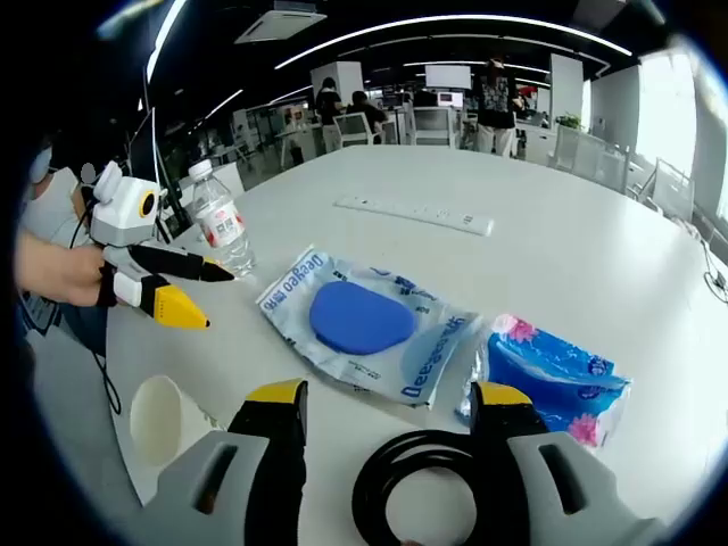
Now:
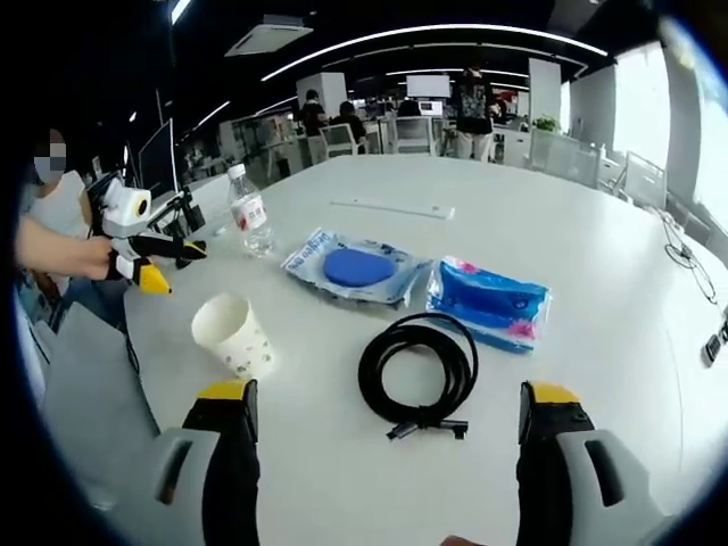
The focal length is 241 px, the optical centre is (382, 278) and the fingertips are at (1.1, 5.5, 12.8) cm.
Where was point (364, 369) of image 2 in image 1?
[361, 494]
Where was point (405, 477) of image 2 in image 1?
out of view
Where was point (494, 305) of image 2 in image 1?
[556, 397]
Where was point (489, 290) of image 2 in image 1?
[557, 383]
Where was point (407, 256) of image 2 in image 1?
[434, 303]
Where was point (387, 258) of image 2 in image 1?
[403, 304]
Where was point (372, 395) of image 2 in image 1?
[370, 533]
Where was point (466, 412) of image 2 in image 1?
out of view
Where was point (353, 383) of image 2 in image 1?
[344, 510]
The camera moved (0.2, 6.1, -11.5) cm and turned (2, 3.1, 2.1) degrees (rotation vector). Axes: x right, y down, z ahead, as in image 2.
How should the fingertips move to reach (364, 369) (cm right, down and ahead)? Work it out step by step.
Match in image 1: (361, 494)
Lens distortion: too large to triangulate
Depth ≈ 21.6 cm
Right of the camera ≈ -1.7 cm
Down from the camera ≈ 8.5 cm
From the fingertips = (right, down, depth) − fingertips = (-1.7, 8.5, 21.6) − (1.1, 5.5, 12.8) = (-2.8, 3.0, 8.8) cm
Is that point where the fingertips would close? no
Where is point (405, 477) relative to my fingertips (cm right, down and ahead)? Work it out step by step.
Match in image 1: out of view, so can't triangulate
Depth ≈ 13.9 cm
Right of the camera ≈ 1.8 cm
Down from the camera ≈ 15.4 cm
From the fingertips = (right, down, depth) − fingertips = (1.8, 15.4, 13.9) − (1.1, 5.5, 12.8) = (0.7, 9.9, 1.1) cm
Is that point where the fingertips would close? no
